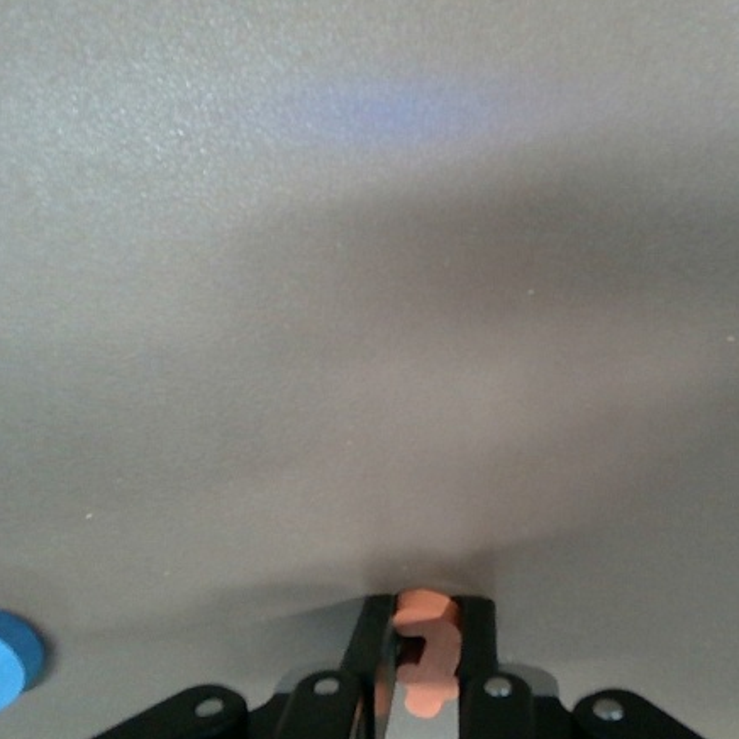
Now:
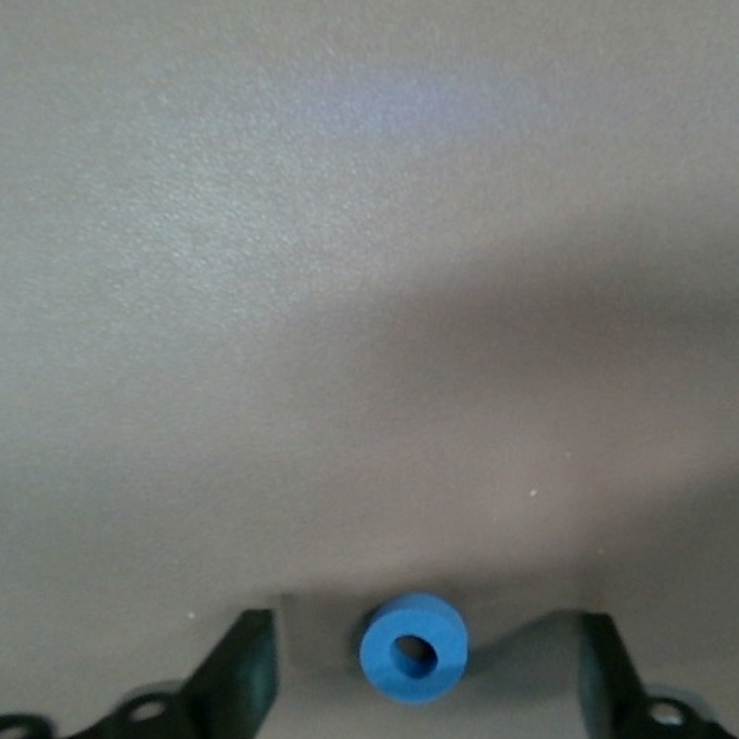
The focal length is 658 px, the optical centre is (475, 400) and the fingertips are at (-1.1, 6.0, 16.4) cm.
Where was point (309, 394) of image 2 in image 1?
out of view
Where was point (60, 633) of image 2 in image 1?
out of view
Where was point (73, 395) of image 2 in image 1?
out of view
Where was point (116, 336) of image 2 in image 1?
out of view
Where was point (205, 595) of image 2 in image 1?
out of view
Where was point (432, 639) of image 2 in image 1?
out of view
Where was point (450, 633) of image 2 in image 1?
[2, 653]
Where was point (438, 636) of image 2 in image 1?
out of view
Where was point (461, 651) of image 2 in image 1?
[17, 671]
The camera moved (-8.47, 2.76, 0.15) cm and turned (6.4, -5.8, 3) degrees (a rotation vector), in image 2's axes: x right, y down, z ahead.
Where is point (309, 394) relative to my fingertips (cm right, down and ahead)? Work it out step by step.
Same point in image 1: out of view, so can't triangulate
Estimated depth: about 14.8 cm
Right of the camera = (x - centre x) * depth / focal length = (309 - 475) * 14.8 / 658 = -3.7 cm
Down from the camera = (y - centre y) * depth / focal length = (394 - 400) * 14.8 / 658 = -0.1 cm
From the fingertips = (right, down, depth) - fingertips = (-3.7, -0.1, 14.8) - (-1.1, 6.0, 16.4) = (-2.6, -6.1, -1.6) cm
Would closing now pinch that exact spot? no
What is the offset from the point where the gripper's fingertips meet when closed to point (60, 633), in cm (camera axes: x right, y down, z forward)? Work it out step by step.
Same point in image 1: out of view, so can't triangulate
Estimated depth: about 16.3 cm
Right of the camera = (x - centre x) * depth / focal length = (60 - 475) * 16.3 / 658 = -10.3 cm
Down from the camera = (y - centre y) * depth / focal length = (633 - 400) * 16.3 / 658 = 5.8 cm
From the fingertips = (right, down, depth) - fingertips = (-10.3, 5.8, 16.3) - (-1.1, 6.0, 16.4) = (-9.2, -0.2, -0.1) cm
Would closing now pinch that exact spot? no
